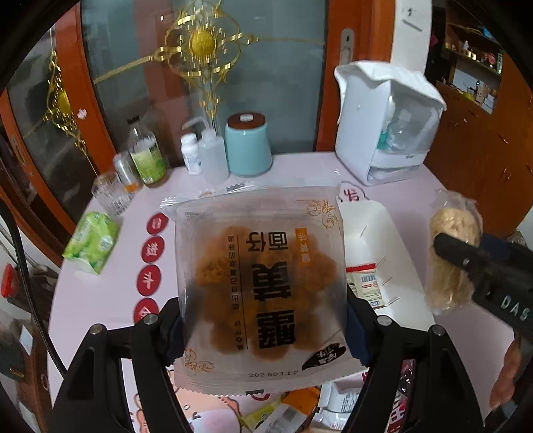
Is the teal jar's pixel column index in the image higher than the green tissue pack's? yes
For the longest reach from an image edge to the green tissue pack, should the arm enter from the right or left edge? right
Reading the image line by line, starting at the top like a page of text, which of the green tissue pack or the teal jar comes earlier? the teal jar
